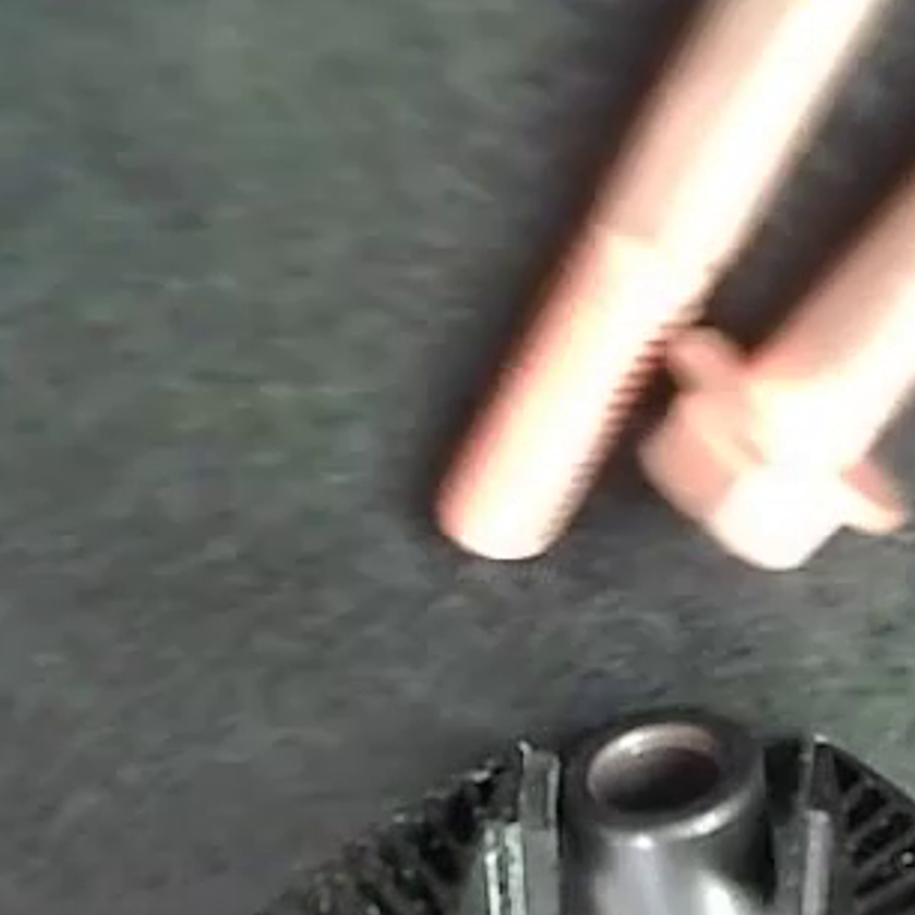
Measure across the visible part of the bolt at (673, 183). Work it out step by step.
Physical span: about 1.1 cm
Edges: (623, 154), (749, 228)
Apparent span = sqrt((749 - 623)^2 + (228 - 154)^2) = 146 px
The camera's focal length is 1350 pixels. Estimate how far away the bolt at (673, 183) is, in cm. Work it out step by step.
Depth = focal length * physical span / apparent span = 1350 * 1.1 / 146 = 10.2 cm
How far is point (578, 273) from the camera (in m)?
0.107
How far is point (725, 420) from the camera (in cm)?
10.9
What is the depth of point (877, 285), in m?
0.104
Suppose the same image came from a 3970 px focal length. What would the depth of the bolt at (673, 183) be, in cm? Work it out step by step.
Depth = focal length * physical span / apparent span = 3970 * 1.1 / 146 = 29.9 cm
